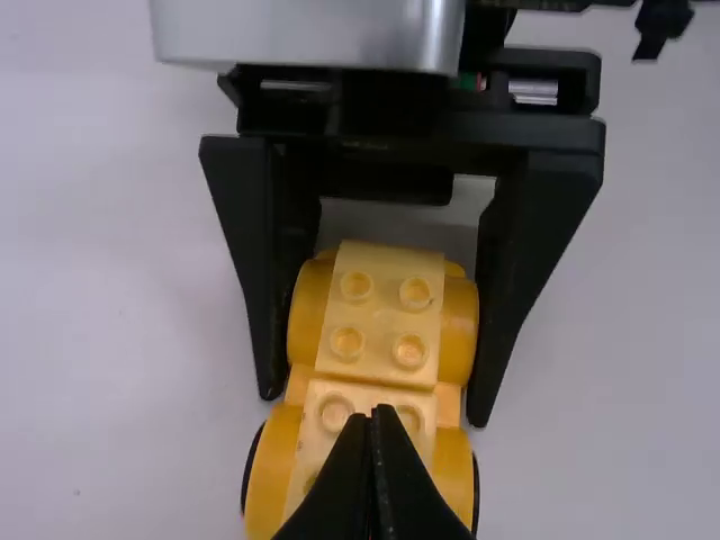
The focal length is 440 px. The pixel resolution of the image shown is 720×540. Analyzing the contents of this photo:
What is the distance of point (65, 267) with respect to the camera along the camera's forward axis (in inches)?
6.62

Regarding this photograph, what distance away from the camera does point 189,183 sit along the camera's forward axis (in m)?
0.190

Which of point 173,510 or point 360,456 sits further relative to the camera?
point 173,510

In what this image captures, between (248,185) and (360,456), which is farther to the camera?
(248,185)

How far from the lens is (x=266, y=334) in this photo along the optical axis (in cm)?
12.6

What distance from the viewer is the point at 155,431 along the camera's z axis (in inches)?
5.51

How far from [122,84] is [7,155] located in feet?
0.204

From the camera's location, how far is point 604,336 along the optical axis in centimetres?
16.1

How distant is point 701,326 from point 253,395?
16.7 centimetres

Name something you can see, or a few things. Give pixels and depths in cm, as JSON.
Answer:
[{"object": "yellow car", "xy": [383, 320], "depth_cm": 11.8}]

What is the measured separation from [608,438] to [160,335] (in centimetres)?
15.7

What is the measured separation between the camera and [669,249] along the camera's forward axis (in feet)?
0.597

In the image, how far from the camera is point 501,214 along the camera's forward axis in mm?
123

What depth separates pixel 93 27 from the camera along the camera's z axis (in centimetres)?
24.4

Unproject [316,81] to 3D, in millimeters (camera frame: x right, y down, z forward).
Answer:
(-13, -47, 107)

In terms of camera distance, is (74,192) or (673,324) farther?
(74,192)

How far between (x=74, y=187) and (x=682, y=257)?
0.259 metres

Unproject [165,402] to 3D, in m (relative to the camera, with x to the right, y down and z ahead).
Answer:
(-0.067, 0.042, 0.144)
